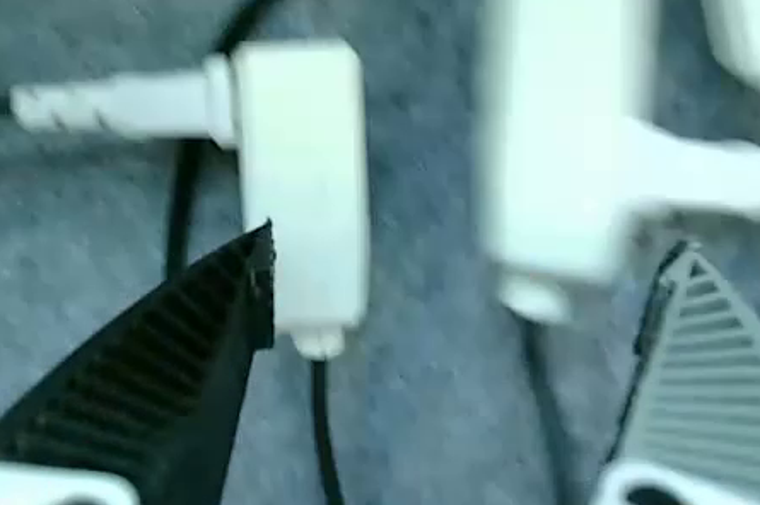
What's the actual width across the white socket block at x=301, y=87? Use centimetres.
Roughly 2.1 cm.
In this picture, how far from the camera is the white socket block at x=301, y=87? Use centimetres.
Close to 12.4 cm.
